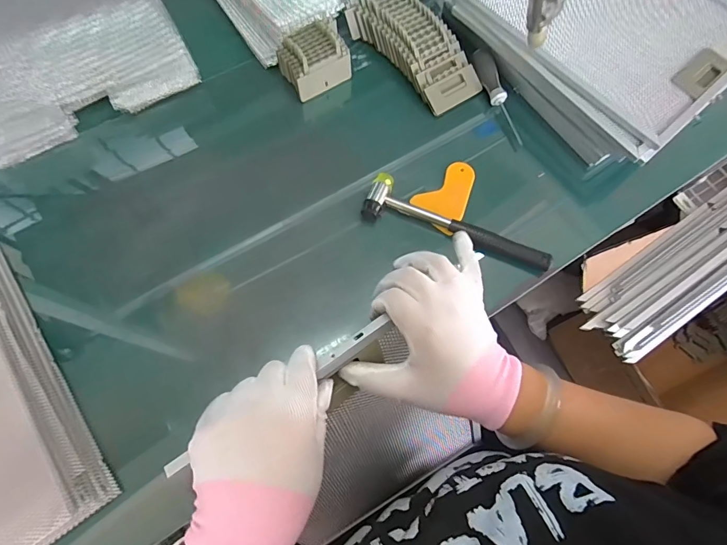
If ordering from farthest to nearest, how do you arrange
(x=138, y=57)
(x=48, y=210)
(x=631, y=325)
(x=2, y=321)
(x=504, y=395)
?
(x=48, y=210) > (x=631, y=325) > (x=138, y=57) > (x=2, y=321) > (x=504, y=395)

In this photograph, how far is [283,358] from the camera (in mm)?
1119

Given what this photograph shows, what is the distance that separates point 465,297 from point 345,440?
290mm

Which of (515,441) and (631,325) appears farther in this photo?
(631,325)

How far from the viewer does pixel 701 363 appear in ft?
3.328

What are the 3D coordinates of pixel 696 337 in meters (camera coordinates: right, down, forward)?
(0.829, 0.162, 1.012)

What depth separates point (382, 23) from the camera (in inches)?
23.35

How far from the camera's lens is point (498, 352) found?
1.145 ft

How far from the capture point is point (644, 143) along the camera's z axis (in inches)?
19.80

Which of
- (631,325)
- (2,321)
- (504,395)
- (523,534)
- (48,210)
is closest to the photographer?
(523,534)

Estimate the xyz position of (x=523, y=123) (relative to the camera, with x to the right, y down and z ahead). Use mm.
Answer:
(242, -226, 623)

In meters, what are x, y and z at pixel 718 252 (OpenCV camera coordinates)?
(0.628, -0.036, 0.720)

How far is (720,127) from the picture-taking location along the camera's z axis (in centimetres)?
67.0

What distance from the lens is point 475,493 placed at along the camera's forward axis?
0.273 metres

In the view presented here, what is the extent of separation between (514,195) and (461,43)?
0.867 m

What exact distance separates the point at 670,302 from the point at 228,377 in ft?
3.091

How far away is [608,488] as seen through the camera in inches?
9.31

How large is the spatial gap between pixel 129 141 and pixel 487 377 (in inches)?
44.77

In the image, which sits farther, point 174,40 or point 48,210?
point 48,210

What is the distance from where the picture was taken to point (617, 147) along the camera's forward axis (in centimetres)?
51.5

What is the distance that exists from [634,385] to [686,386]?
425 mm

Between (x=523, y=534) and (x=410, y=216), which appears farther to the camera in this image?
(x=410, y=216)

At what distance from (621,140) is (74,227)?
3.080 feet
